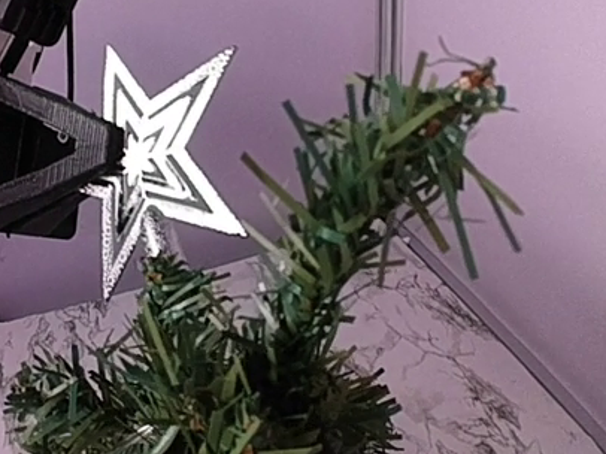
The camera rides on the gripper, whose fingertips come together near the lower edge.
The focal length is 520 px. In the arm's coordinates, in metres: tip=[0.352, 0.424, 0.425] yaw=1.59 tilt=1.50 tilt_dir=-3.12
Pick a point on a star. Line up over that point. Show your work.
Star: pixel (161, 182)
Going straight down, the gripper lands at: (246, 448)
Gap right in the image ≈ -0.025 m
Gap up in the image ≈ 0.086 m
Image right, in the arm's axes = (cos(yaw), sin(yaw)) = (cos(1.59), sin(1.59)) = (-0.019, 1.000)
Image up, in the arm's axes = (-sin(yaw), cos(yaw)) = (-1.000, -0.019)
Move = gap right * image right + gap up * image up = -0.025 * (-0.019, 1.000) + 0.086 * (-1.000, -0.019) = (-0.086, -0.027) m
Goal = tip + move = (0.352, 0.424) + (-0.086, -0.027) = (0.266, 0.397) m
Length of the move = sqrt((-0.086)^2 + (-0.027)^2) = 0.090 m
Lined up before moving (within 0.02 m)? 0.090 >= 0.02, so no
